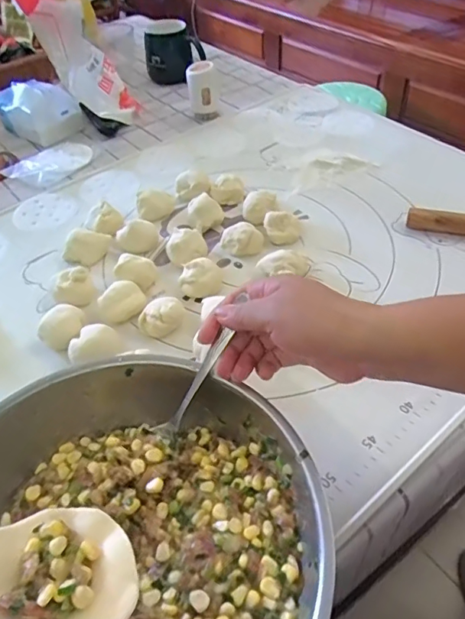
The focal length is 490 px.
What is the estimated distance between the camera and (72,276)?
0.530 metres

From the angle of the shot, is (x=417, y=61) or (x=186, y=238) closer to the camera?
(x=186, y=238)

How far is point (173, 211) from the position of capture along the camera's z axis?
65.8 cm

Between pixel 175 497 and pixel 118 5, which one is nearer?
pixel 175 497

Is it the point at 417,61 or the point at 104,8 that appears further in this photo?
the point at 104,8

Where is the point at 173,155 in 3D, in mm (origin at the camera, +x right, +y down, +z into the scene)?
(-92, -240, 762)

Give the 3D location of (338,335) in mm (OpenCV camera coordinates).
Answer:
(66, 16, 305)

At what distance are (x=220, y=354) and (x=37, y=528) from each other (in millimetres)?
164

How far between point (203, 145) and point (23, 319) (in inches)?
15.86

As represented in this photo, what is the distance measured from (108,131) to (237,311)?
60.0 centimetres

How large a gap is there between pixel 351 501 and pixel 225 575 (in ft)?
0.390

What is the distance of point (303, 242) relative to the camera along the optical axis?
59.7 centimetres

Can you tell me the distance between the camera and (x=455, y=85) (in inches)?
49.91

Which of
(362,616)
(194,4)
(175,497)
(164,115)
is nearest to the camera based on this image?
(175,497)

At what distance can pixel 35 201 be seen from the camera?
691 millimetres

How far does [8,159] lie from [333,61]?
1.186 meters

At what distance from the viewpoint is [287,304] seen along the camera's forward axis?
12.25 inches

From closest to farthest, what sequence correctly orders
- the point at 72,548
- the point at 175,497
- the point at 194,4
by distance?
the point at 72,548 < the point at 175,497 < the point at 194,4

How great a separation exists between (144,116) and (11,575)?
0.772 meters

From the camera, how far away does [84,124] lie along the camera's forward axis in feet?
2.750

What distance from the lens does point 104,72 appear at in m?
0.855

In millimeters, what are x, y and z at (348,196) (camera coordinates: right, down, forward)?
(156, -153, 659)

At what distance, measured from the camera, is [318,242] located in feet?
1.948
